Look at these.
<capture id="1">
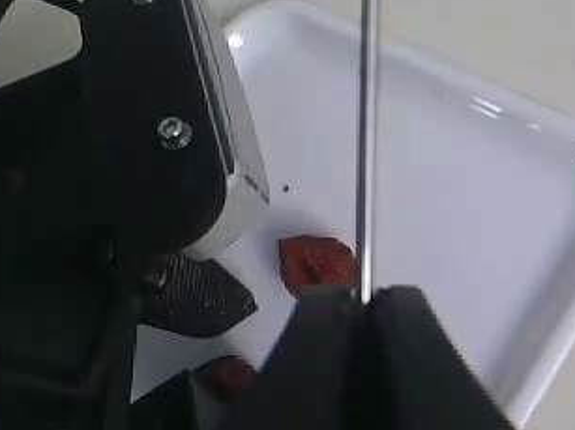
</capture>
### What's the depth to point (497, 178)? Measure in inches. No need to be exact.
12

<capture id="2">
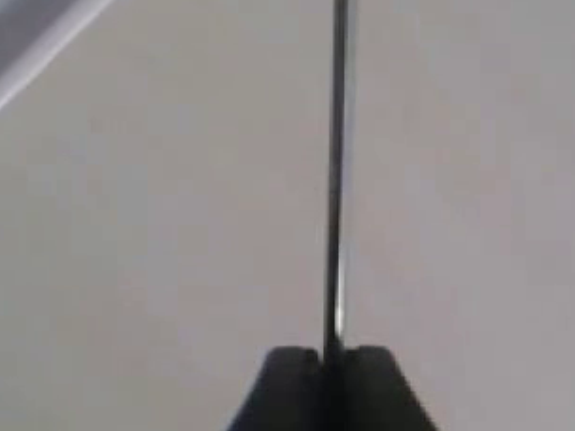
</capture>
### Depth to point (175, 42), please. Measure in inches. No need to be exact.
11

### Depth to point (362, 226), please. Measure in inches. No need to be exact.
11

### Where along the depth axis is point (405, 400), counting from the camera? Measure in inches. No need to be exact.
4

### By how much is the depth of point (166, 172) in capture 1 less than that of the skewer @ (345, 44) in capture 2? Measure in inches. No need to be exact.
4

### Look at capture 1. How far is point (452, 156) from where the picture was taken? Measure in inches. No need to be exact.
13

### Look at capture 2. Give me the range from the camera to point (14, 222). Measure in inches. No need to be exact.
11

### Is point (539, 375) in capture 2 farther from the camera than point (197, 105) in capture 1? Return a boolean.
True

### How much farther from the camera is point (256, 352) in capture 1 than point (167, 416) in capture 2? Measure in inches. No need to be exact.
2

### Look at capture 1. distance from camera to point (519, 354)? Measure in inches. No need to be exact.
11

